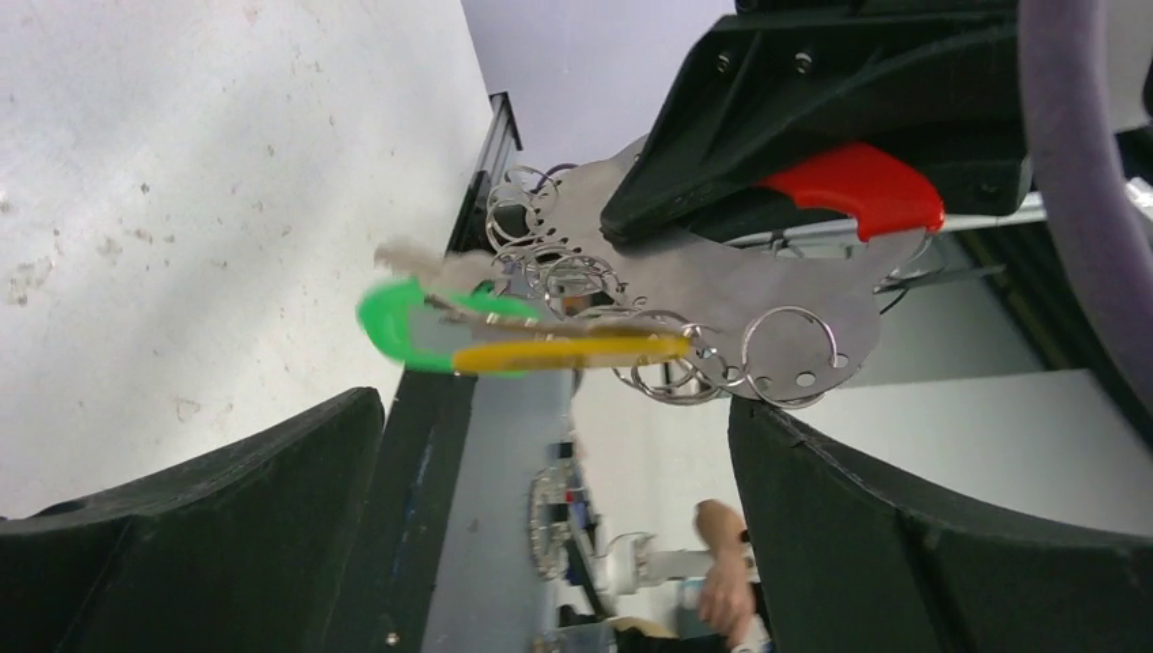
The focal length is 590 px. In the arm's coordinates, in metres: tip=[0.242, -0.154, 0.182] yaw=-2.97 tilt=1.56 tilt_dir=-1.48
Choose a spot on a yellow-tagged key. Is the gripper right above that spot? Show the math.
Yellow-tagged key: pixel (571, 354)
Where the gripper would land: (553, 400)
Error right in the image ≈ -0.007 m (measured in the arm's xy plane; from this camera angle, the point appears right of the landing spot)
Error up in the image ≈ 0.008 m
Image right, in the arm's axes = (cos(yaw), sin(yaw)) = (cos(-2.97), sin(-2.97)) = (-0.985, -0.171)
Image up, in the arm's axes = (-sin(yaw), cos(yaw)) = (0.171, -0.985)
Move = error right × image right + error up × image up = -0.007 × (-0.985, -0.171) + 0.008 × (0.171, -0.985) = (0.008, -0.007) m
Target = tip + move = (0.242, -0.154) + (0.008, -0.007) = (0.250, -0.161) m
Length of the move = √(0.008² + (-0.007)²) = 0.011 m
Lined up (within 0.02 m)? 0.011 < 0.02, so yes
